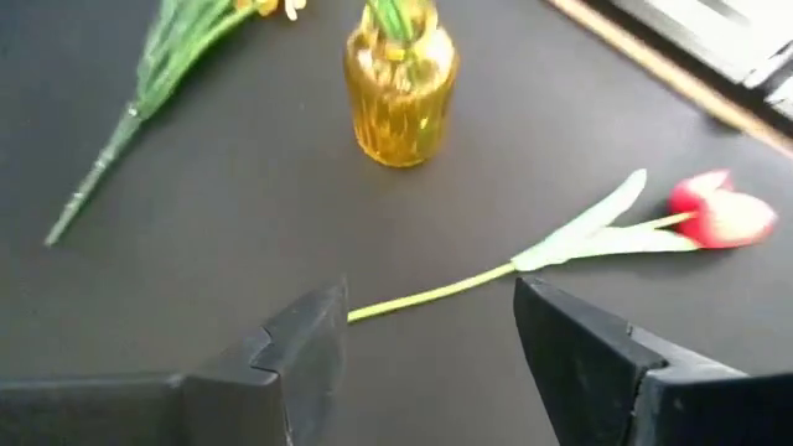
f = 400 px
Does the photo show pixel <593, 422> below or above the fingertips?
Below.
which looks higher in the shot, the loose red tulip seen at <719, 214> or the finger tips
The loose red tulip seen at <719, 214>.
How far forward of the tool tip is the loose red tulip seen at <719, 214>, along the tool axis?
13 cm.
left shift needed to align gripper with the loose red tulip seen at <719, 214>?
No.
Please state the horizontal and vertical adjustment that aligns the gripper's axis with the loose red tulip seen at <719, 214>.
Right 18 cm; down 2 cm.
